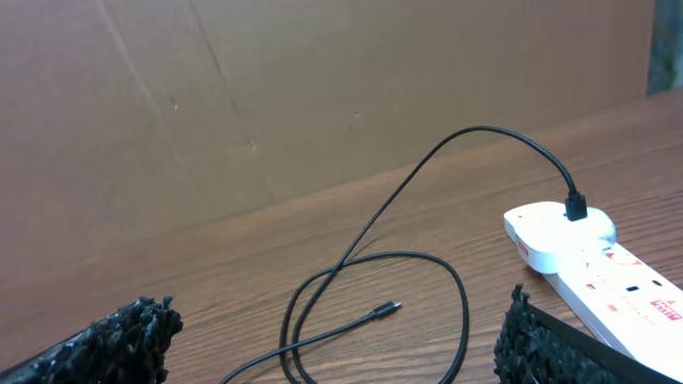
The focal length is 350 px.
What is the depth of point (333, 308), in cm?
36.4
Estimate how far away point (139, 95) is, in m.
0.588
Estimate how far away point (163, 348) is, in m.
0.092
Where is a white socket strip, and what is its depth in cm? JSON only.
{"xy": [598, 265], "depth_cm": 27.4}
